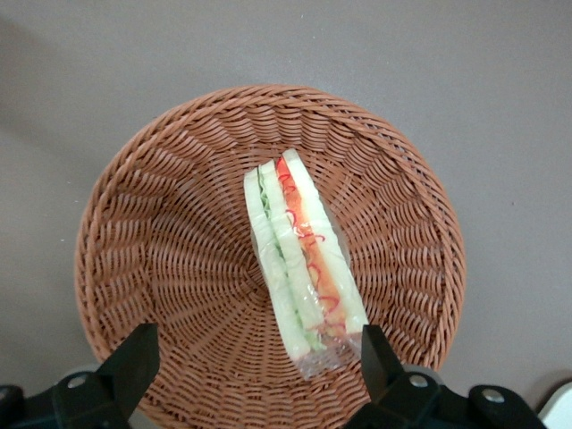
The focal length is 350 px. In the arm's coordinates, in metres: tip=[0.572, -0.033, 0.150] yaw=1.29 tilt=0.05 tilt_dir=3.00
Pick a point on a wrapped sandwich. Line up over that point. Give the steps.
Wrapped sandwich: at (301, 268)
Going straight down, the gripper lands at: (267, 302)
Gap right in the picture ≈ 0.020 m
Gap up in the picture ≈ 0.018 m
Picture right, in the arm's axes = (cos(yaw), sin(yaw)) = (cos(1.29), sin(1.29)) = (0.277, 0.961)
Picture up, in the arm's axes = (-sin(yaw), cos(yaw)) = (-0.961, 0.277)
Move = gap right × picture right + gap up × picture up = 0.020 × (0.277, 0.961) + 0.018 × (-0.961, 0.277) = (-0.012, 0.024) m
Goal = tip + move = (0.572, -0.033) + (-0.012, 0.024) = (0.560, -0.009) m
Distance to move = √((-0.012)² + 0.024²) = 0.027 m
Lined up to begin with (within 0.02 m)? 0.027 ≥ 0.02, so no
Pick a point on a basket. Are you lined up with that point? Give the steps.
Basket: at (161, 214)
Going straight down, the gripper lands at: (267, 302)
Gap right in the picture ≈ -0.096 m
Gap up in the picture ≈ 0.042 m
Picture right, in the arm's axes = (cos(yaw), sin(yaw)) = (cos(1.29), sin(1.29)) = (0.277, 0.961)
Picture up, in the arm's axes = (-sin(yaw), cos(yaw)) = (-0.961, 0.277)
Move = gap right × picture right + gap up × picture up = -0.096 × (0.277, 0.961) + 0.042 × (-0.961, 0.277) = (-0.067, -0.081) m
Goal = tip + move = (0.572, -0.033) + (-0.067, -0.081) = (0.505, -0.114) m
Distance to move = √((-0.067)² + (-0.081)²) = 0.105 m
Lined up (within 0.02 m)? 0.105 ≥ 0.02, so no
